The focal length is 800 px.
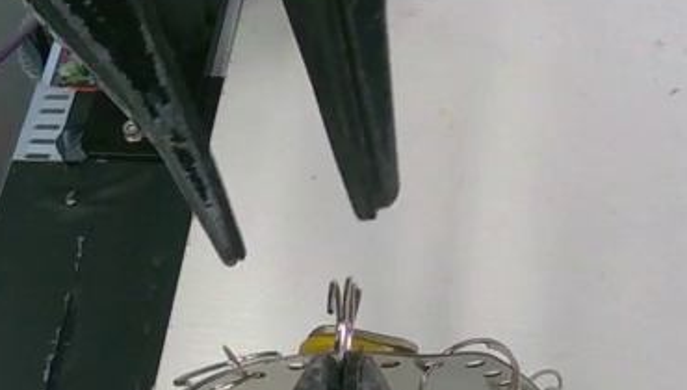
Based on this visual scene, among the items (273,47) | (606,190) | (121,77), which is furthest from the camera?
(273,47)

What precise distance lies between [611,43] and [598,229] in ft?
0.424

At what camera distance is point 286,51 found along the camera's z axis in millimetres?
532

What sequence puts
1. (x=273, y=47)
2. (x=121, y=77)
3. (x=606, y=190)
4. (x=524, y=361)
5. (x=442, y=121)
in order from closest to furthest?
1. (x=121, y=77)
2. (x=524, y=361)
3. (x=606, y=190)
4. (x=442, y=121)
5. (x=273, y=47)

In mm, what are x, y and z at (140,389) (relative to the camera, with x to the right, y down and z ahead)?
(-111, 106, 428)

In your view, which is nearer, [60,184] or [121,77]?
[121,77]

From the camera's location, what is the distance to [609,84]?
0.487m

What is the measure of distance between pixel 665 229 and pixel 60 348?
34.3cm

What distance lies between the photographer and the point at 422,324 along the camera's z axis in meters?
0.425

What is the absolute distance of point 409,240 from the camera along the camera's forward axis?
451 mm

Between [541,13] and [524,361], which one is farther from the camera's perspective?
[541,13]

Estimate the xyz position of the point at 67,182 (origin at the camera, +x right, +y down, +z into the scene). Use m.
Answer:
(-0.172, -0.007, 0.503)

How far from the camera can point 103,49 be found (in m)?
0.141

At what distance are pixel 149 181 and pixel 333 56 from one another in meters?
0.358

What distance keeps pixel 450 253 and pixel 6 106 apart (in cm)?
31.3

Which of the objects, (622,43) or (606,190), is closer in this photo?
(606,190)

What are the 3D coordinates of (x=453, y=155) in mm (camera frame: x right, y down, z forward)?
(65, -22, 476)

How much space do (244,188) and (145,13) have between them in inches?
13.52

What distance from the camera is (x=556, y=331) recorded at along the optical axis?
414mm

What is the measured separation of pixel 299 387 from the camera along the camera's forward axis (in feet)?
0.403

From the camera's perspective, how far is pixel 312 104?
0.507 meters

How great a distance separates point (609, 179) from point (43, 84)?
36.9 cm

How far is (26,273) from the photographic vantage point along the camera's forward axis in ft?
1.553
